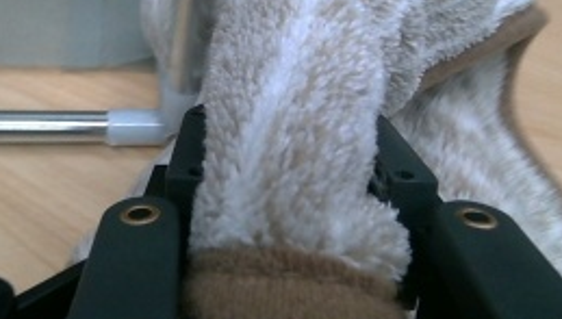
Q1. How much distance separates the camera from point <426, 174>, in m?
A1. around 0.083 m

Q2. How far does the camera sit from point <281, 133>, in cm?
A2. around 8.0 cm

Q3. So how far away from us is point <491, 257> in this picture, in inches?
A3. around 2.6 in

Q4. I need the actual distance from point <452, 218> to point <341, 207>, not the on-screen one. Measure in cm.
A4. around 1.7 cm

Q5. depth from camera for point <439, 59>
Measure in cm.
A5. around 12.7 cm

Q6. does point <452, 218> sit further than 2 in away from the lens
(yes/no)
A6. yes

